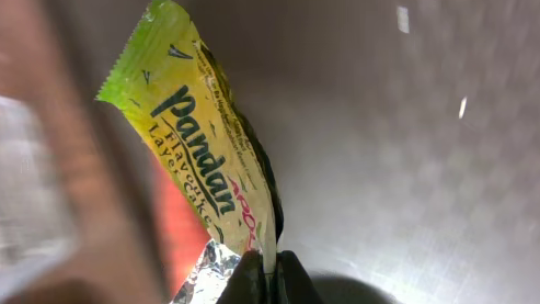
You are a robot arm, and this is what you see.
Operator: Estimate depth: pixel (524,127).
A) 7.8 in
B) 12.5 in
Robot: A
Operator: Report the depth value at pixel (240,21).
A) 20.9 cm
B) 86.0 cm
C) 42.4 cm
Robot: A
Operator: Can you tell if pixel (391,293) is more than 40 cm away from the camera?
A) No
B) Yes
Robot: A
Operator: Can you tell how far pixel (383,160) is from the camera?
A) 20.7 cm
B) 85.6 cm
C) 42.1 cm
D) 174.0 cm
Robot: A
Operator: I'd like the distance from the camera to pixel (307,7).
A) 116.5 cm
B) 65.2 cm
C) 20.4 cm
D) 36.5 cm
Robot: C
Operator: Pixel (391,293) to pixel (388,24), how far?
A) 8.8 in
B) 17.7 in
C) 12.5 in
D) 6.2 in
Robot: D
